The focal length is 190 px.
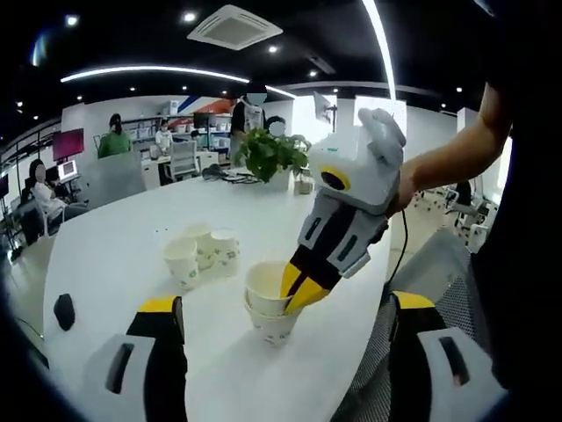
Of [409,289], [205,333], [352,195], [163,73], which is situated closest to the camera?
[352,195]

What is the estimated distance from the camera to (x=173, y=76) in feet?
10.493

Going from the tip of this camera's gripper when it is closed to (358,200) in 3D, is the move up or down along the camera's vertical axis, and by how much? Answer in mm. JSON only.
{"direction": "up", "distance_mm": 59}

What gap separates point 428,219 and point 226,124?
5.654 meters

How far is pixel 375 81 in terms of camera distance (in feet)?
12.185

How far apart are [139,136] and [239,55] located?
10.439ft

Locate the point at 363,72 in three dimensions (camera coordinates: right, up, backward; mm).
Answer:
(2038, 3542, -3487)

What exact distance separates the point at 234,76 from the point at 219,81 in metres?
1.176

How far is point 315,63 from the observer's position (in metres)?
3.398

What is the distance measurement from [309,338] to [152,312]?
0.802 feet

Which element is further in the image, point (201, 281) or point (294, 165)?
point (294, 165)

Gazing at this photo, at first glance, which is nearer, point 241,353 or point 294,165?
point 241,353

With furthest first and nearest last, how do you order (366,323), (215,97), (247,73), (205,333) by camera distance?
(215,97)
(247,73)
(366,323)
(205,333)

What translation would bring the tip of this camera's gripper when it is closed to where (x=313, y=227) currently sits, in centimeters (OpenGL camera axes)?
(3.2, 3.3, -6.7)

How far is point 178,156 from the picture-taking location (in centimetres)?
248.1

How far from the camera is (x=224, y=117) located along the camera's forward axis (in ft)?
16.060

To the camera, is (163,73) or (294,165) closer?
(294,165)

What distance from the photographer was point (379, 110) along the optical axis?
0.375ft

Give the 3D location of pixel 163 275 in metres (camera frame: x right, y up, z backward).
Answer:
(-0.263, -0.142, -0.324)

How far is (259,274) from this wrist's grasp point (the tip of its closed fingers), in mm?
99

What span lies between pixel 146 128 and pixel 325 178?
5.518 m

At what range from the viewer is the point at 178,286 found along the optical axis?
0.303m

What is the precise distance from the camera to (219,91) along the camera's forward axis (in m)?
4.823

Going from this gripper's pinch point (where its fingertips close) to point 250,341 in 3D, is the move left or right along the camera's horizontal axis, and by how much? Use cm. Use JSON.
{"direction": "left", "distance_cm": 4.8}

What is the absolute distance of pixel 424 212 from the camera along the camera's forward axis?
2.845 meters

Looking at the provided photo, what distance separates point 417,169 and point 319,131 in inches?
216.80

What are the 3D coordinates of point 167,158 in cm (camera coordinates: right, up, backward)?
(-188.3, 82.6, -246.7)
